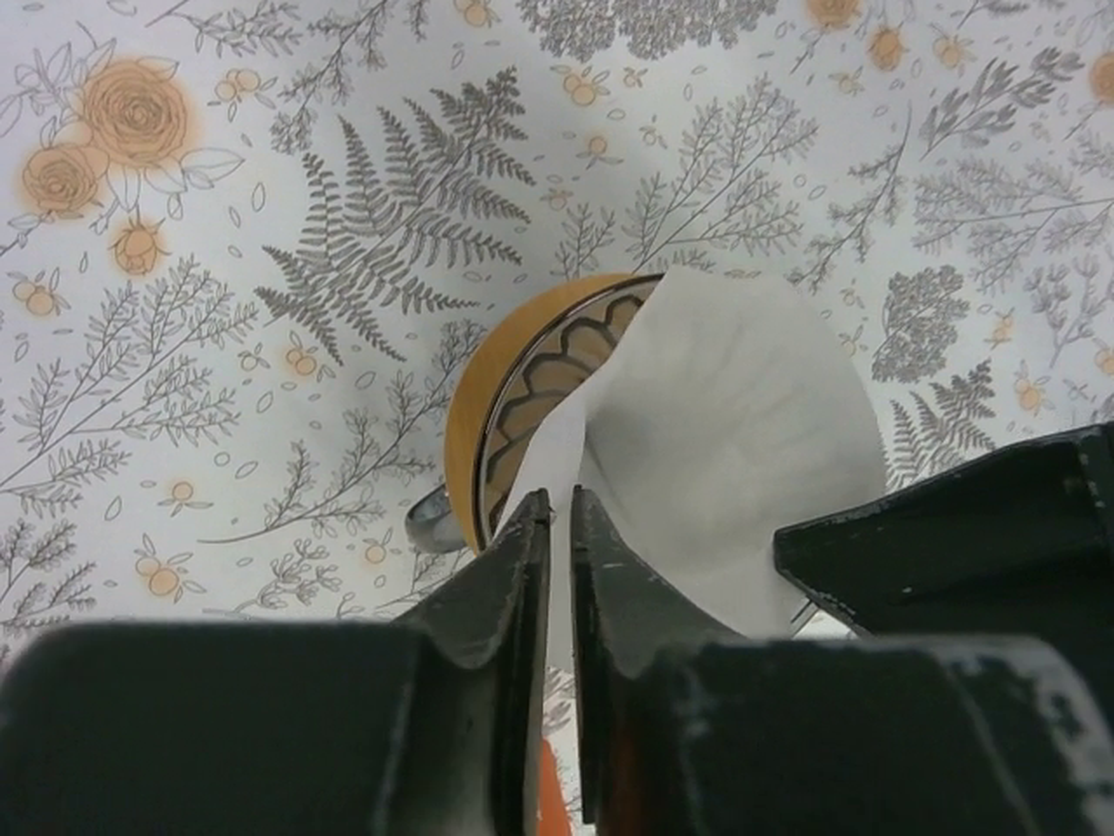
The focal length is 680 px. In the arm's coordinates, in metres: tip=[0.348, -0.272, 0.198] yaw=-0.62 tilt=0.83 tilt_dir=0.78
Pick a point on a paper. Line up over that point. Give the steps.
Paper: pixel (724, 427)
Spot straight below the gripper: (493, 442)
Gap right in the image ~ 0.049 m
Gap up in the image ~ 0.015 m
Image right, in the arm's axes = (cos(yaw), sin(yaw)) = (cos(-0.62), sin(-0.62)) = (0.814, -0.581)
Image up, in the arm's axes = (-sin(yaw), cos(yaw)) = (0.581, 0.814)
Move = gap right * image right + gap up * image up = 0.049 * (0.814, -0.581) + 0.015 * (0.581, 0.814) = (0.049, -0.016) m
Goal = tip + move = (0.348, -0.272) + (0.049, -0.016) = (0.397, -0.288) m
Distance to move = sqrt(0.049**2 + (-0.016)**2) = 0.052 m
Lined up before moving (within 0.02 m)? 0.052 >= 0.02, so no
